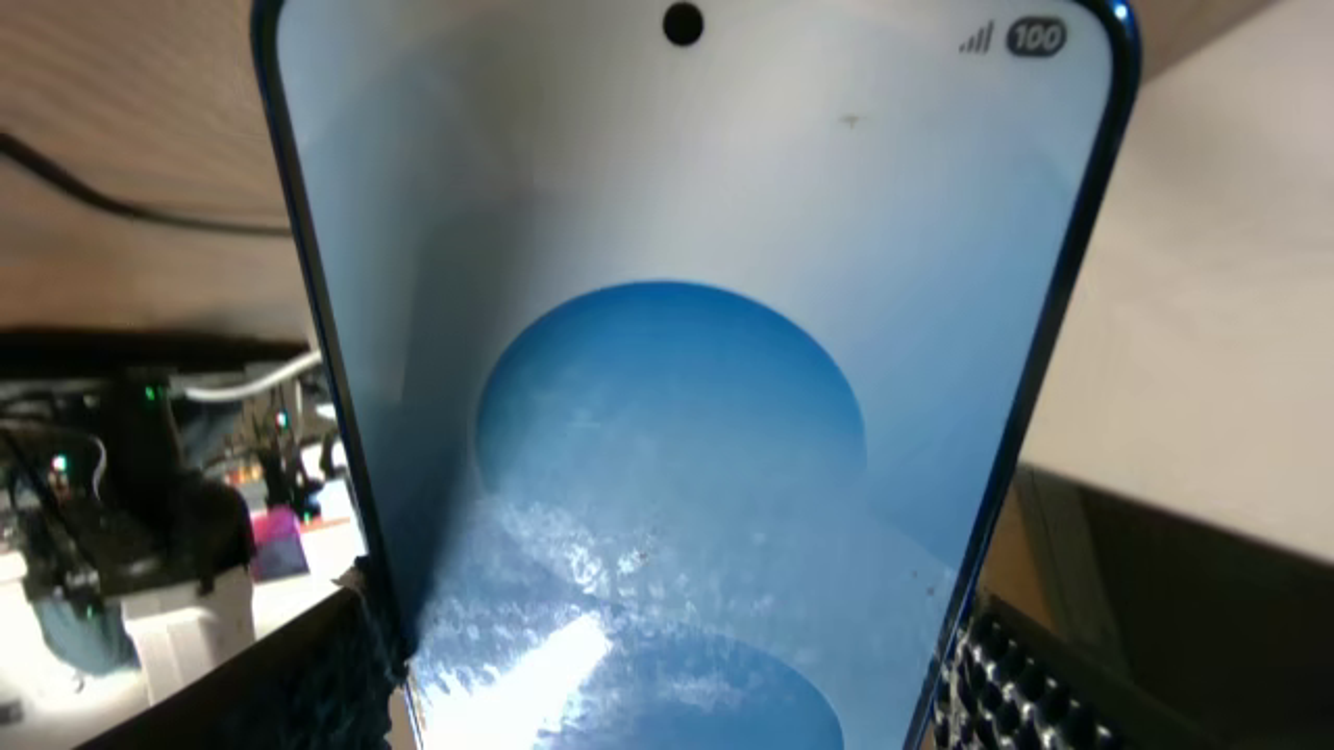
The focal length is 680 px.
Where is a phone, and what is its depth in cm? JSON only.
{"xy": [697, 221], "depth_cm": 6.3}
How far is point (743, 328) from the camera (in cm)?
6.8
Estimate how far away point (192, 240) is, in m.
0.312
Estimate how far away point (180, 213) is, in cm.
27.9
